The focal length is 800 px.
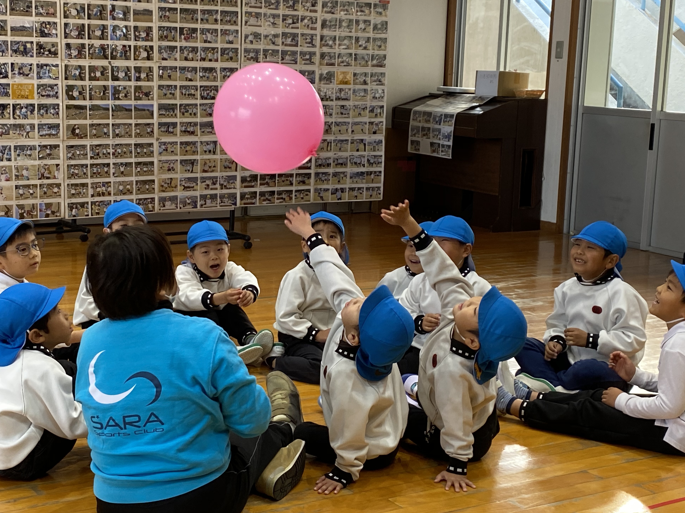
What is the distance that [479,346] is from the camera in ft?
7.20

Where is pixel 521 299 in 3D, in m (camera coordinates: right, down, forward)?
(1.00, 0.24, 4.49)

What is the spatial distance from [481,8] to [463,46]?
0.38 meters

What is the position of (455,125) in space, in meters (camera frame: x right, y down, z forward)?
(0.91, -1.06, 6.49)

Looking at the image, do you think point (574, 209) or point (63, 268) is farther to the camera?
point (574, 209)

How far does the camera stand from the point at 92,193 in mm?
5644

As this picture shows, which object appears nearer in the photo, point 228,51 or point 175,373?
point 175,373

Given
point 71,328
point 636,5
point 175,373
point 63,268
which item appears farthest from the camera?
point 636,5

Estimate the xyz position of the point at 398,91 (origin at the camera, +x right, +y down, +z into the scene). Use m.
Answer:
(0.52, -1.52, 7.38)

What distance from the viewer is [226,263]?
137 inches

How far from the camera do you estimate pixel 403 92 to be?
7404 millimetres

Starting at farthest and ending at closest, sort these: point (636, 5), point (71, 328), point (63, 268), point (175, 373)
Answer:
point (636, 5) > point (63, 268) > point (71, 328) > point (175, 373)

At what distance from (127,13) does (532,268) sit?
10.6 feet

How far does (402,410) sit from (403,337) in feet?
1.20

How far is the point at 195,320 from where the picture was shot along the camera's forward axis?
69.0 inches

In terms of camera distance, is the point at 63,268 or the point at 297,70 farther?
the point at 297,70

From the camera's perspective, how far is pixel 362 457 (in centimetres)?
224

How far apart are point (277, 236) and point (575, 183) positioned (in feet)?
8.08

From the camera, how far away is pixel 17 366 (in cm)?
216

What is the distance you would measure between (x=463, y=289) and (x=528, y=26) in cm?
505

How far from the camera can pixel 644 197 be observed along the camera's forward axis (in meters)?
5.97

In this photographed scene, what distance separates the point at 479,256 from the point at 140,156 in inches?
99.3

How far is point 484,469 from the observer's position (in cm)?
241
